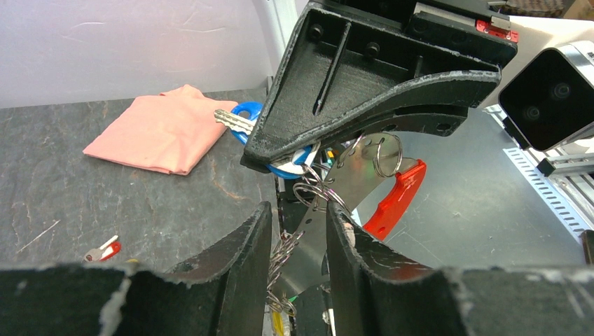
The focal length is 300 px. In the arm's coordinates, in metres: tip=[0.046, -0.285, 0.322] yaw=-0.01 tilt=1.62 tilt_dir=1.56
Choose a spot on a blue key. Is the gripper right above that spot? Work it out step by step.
Blue key: pixel (245, 113)
Going straight down, the gripper lands at: (297, 206)
Offset right in the picture ≈ -0.026 m
Offset up in the picture ≈ 0.040 m
Picture right, in the arm's axes = (cos(yaw), sin(yaw)) = (cos(-0.01), sin(-0.01)) = (1.000, -0.010)
Picture up, in the arm's axes = (-sin(yaw), cos(yaw)) = (0.010, 1.000)
Move = offset right · picture right + offset up · picture up = -0.026 · (1.000, -0.010) + 0.040 · (0.010, 1.000) = (-0.026, 0.040) m
Target = tip + move = (0.046, -0.285) + (-0.026, 0.040) = (0.020, -0.245) m
Length of the move = √((-0.026)² + 0.040²) = 0.048 m
Lined up (within 0.02 m)? 0.048 ≥ 0.02, so no
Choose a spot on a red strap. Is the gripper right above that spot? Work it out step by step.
Red strap: pixel (396, 199)
Going straight down, the gripper lands at: (297, 206)
Offset right in the picture ≈ 0.064 m
Offset up in the picture ≈ 0.034 m
Picture right, in the arm's axes = (cos(yaw), sin(yaw)) = (cos(-0.01), sin(-0.01)) = (1.000, -0.010)
Picture up, in the arm's axes = (-sin(yaw), cos(yaw)) = (0.010, 1.000)
Move = offset right · picture right + offset up · picture up = 0.064 · (1.000, -0.010) + 0.034 · (0.010, 1.000) = (0.064, 0.033) m
Target = tip + move = (0.046, -0.285) + (0.064, 0.033) = (0.110, -0.252) m
Length of the move = √(0.064² + 0.033²) = 0.072 m
Lined up (within 0.02 m)? 0.072 ≥ 0.02, so no
